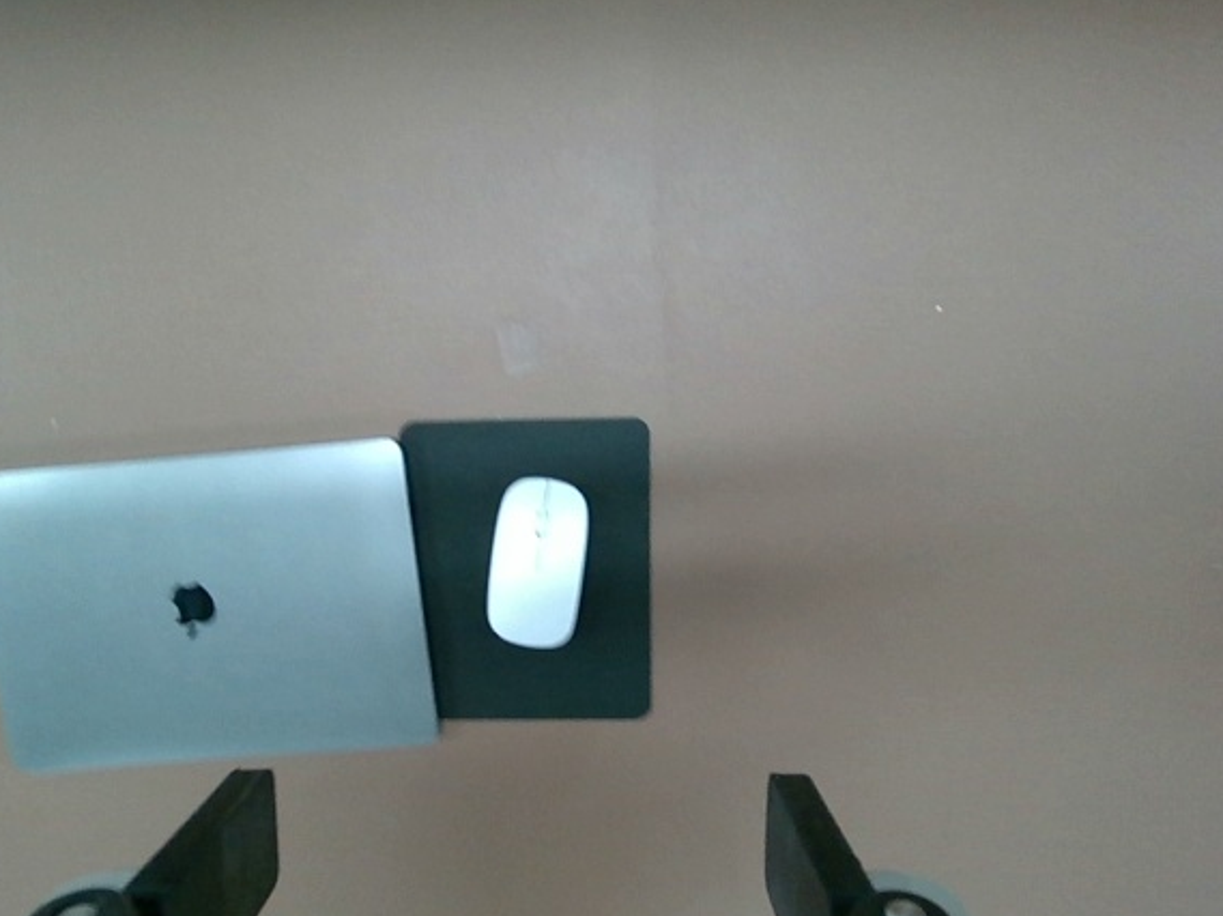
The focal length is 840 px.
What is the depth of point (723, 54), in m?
0.498
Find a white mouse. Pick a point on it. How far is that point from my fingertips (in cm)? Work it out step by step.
Where the fingertips would meet: at (524, 793), depth ≈ 16.4 cm
White mouse: at (542, 512), depth ≈ 54.0 cm
Ahead = object depth - fingertip depth = 54.0 - 16.4 = 37.6 cm
Right of the fingertips ≈ -1.1 cm
Down from the fingertips ≈ -4.0 cm
Distance = √(ahead² + right² + down²) = √(37.6² + (-1.1)² + (-4.0)²) = 37.8 cm
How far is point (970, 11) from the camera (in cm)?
49.0
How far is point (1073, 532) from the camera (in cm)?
54.0
